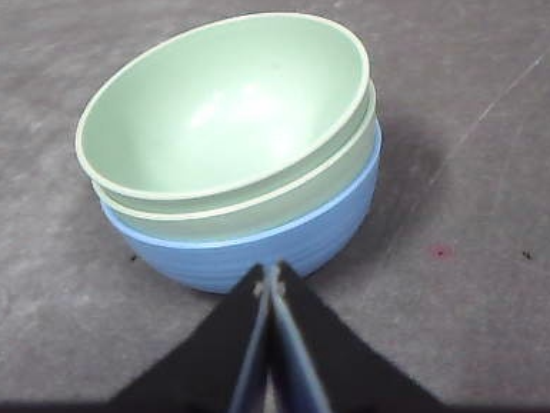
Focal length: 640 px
**Question:** What's the camera depth reading for the blue bowl located at [289, 237] in inches? Roughly is fine. Say it as you would aloud.
**Answer:** Ten inches.

**Question:** Work out whether point [435, 292] or point [535, 39] is the more distant one.
**Answer:** Point [535, 39].

**Question:** quick q: point [270, 325] under 10 inches from the cam? Write 1 for yes and 0 for no.
**Answer:** 1

**Question:** The blue bowl located at [289, 237] and point [79, 200]: distance in inches? Roughly is fine. Say it as you would aloud.
**Answer:** Eight inches.

